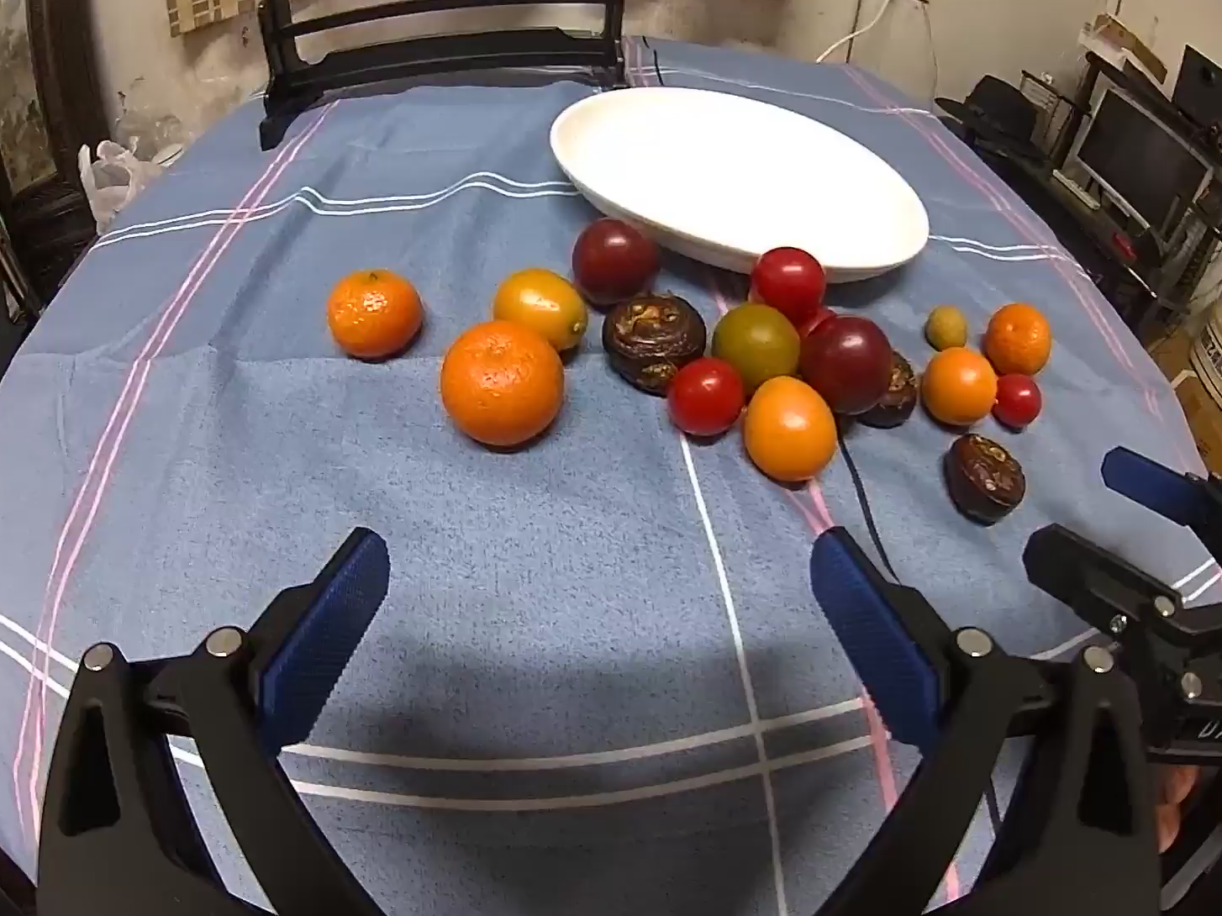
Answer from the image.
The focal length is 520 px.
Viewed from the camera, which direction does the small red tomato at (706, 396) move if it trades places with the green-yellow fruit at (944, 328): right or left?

right

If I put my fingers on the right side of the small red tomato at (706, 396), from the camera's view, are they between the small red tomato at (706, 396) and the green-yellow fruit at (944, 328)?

yes

